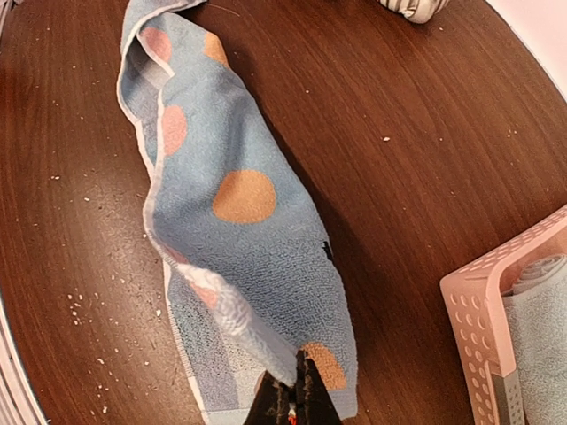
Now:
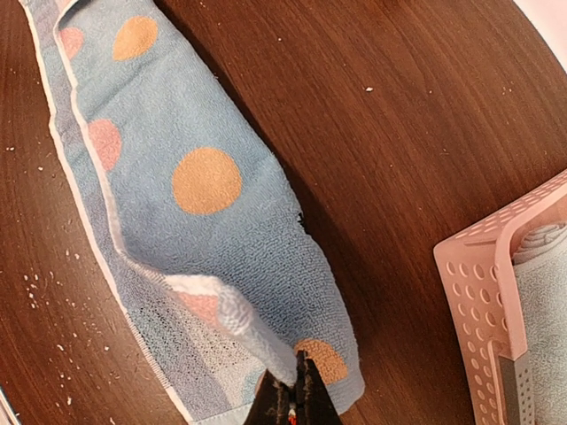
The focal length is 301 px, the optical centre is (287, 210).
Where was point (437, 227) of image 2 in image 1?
[444, 262]
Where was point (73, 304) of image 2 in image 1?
[116, 322]
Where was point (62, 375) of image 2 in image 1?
[100, 386]
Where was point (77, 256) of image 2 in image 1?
[122, 280]
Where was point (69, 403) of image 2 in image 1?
[104, 411]
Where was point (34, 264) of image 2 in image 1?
[79, 285]
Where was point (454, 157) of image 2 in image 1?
[460, 199]
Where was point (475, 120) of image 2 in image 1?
[481, 164]
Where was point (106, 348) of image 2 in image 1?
[146, 363]
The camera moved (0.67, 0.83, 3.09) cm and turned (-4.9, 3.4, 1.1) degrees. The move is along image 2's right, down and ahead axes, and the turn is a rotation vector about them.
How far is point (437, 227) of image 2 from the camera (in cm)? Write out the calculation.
In image 1: (444, 262)
Lens distortion: too large to triangulate
Depth by eye ≈ 19.2 cm
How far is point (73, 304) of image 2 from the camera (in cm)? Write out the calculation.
In image 1: (116, 322)
Lens distortion: too large to triangulate
Depth by eye ≈ 17.2 cm
